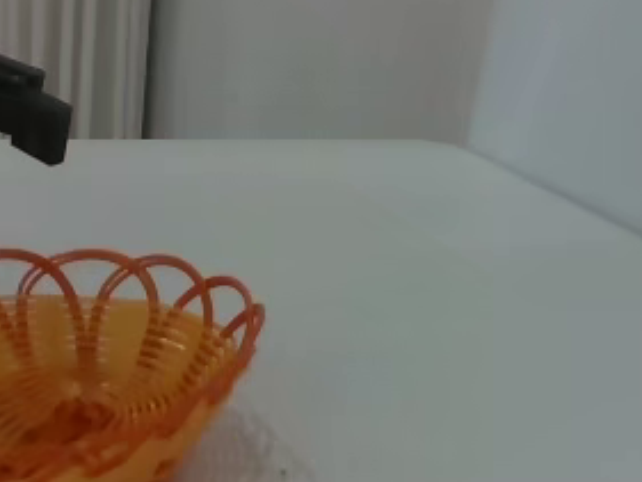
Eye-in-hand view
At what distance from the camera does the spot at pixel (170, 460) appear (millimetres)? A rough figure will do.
408

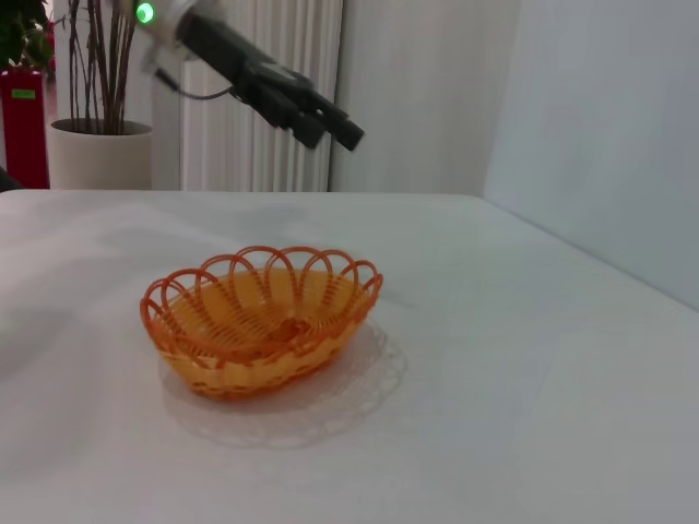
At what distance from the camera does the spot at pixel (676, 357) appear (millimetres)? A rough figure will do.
488

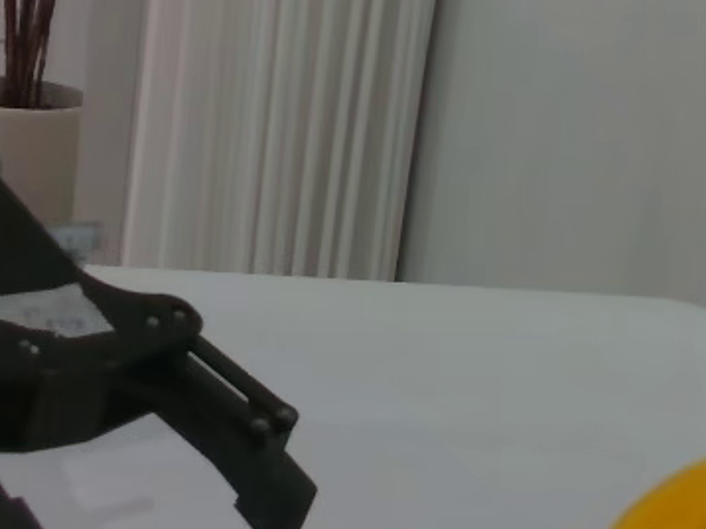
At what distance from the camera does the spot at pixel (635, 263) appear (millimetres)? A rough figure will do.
1092

